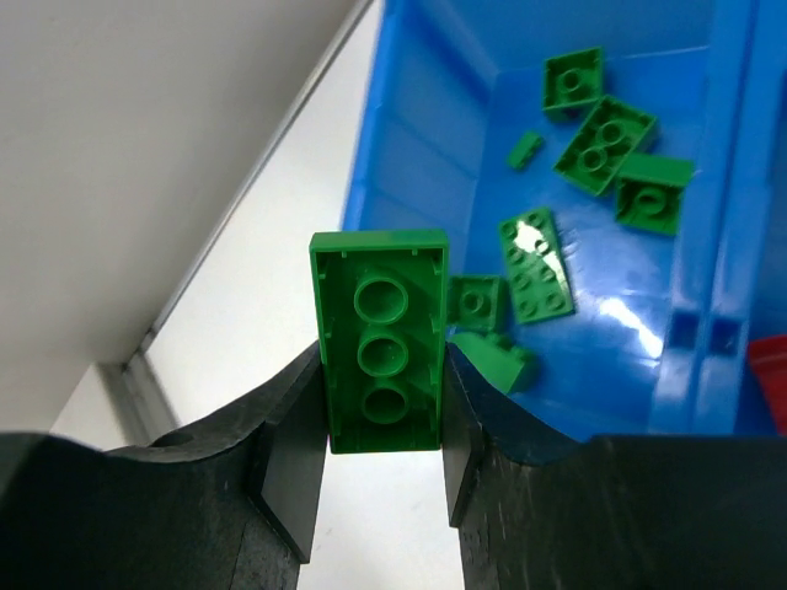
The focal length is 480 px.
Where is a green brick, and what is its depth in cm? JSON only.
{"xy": [539, 288], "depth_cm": 27.3}
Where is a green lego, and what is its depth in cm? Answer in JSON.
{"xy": [381, 282], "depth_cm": 12.1}
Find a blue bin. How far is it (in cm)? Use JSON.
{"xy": [643, 359], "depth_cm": 24.8}
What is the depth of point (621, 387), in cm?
25.1
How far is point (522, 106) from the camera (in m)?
0.30
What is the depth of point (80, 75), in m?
0.36
